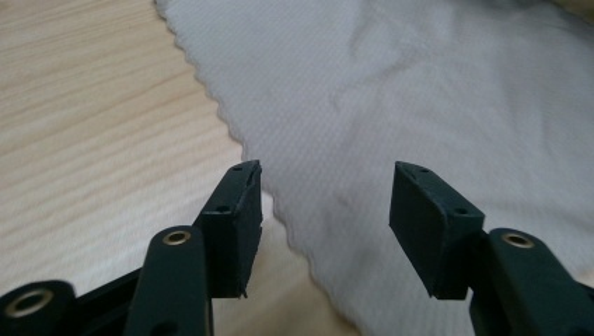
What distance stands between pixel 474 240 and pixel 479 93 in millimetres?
125

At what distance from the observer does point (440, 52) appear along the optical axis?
0.18 meters

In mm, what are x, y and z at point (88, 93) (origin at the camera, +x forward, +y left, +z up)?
(143, 99, 36)

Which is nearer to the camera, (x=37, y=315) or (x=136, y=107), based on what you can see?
(x=37, y=315)

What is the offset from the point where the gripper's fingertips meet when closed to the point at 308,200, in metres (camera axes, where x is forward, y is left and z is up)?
(0.010, 0.005, -0.006)

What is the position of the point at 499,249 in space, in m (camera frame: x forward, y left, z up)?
(0.061, -0.041, -0.016)

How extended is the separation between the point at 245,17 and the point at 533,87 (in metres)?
0.17

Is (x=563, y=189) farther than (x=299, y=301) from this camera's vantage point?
Yes

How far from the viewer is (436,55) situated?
6.93 inches

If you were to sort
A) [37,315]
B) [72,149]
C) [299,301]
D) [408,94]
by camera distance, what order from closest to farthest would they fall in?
[37,315], [299,301], [72,149], [408,94]

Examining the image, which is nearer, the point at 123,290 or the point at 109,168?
the point at 123,290

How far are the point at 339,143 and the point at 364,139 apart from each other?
0.041ft

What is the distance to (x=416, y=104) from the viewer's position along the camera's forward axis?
6.13 inches

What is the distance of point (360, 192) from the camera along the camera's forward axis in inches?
5.04

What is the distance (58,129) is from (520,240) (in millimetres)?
169

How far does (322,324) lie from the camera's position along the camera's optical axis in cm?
10.1

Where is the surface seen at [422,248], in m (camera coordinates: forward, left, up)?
(0.079, -0.033, -0.021)

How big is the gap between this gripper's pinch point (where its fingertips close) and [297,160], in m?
0.03

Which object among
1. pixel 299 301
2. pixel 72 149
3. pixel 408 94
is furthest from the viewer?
pixel 408 94

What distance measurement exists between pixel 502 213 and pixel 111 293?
142 mm

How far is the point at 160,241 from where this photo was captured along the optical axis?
6.5 cm

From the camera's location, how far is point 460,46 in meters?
0.18

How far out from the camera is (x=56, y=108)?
137 millimetres

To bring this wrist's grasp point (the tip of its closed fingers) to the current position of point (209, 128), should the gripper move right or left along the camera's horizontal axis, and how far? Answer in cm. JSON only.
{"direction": "left", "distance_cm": 4.9}

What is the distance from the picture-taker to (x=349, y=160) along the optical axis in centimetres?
13.6

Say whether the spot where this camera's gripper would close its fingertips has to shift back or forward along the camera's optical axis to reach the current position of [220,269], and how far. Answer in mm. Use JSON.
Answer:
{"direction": "back", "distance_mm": 41}

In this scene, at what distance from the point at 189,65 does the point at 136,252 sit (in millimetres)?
97
